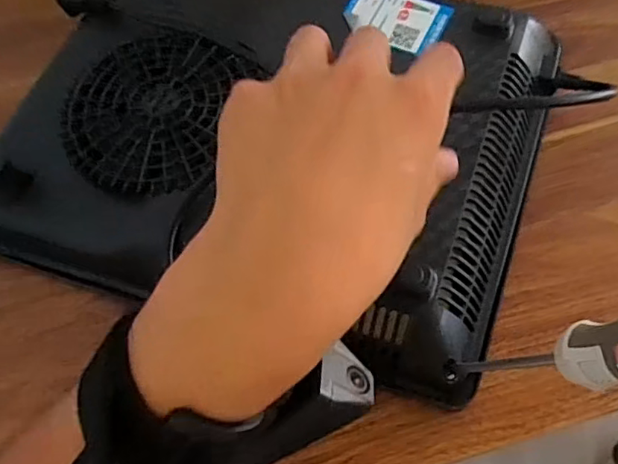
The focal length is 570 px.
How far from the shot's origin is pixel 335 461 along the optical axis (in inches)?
12.22

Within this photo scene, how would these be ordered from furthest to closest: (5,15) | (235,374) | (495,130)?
(5,15)
(495,130)
(235,374)

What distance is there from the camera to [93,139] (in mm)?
356

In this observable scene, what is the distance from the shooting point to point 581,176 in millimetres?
361

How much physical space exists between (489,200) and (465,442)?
0.135 m

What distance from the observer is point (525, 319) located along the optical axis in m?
0.326

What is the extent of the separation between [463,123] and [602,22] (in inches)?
7.32

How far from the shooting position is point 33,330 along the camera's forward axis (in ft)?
1.192

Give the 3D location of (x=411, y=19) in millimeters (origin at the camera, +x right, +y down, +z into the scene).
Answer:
(67, -136, 366)

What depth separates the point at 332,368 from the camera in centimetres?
21.4

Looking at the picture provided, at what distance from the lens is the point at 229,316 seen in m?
0.169

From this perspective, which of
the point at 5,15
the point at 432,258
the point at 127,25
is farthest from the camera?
the point at 5,15

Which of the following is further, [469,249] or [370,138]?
[469,249]

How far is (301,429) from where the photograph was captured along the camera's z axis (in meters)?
0.214

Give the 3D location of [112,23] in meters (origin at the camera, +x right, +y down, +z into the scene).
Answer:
(-0.130, -0.140, 0.403)

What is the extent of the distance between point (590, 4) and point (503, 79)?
0.155m

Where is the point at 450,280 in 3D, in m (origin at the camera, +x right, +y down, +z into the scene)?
(0.076, 0.026, 0.295)

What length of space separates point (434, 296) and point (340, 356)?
86 mm

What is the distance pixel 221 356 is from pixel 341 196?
5.9 centimetres

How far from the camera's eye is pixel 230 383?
0.168 meters

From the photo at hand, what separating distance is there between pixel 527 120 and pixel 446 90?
16.5cm

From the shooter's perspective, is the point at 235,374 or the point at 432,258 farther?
the point at 432,258

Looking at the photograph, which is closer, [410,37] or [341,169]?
[341,169]
